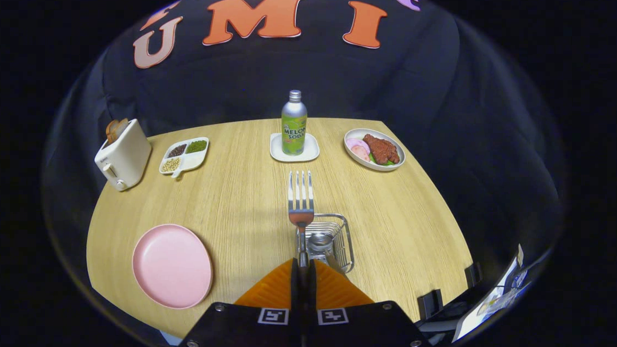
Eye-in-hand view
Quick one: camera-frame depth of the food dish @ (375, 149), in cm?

50.2

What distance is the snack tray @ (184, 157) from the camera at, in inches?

17.7

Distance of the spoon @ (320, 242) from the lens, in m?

0.287

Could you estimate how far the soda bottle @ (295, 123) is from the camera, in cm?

41.7

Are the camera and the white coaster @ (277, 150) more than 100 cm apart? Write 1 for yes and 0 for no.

0

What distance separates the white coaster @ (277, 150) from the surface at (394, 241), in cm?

40.6

